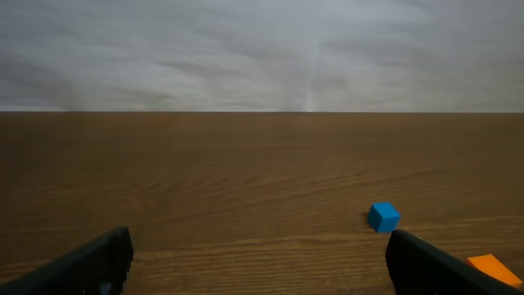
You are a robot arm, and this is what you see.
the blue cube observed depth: 33.3 centimeters.
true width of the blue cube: 3.9 centimeters.
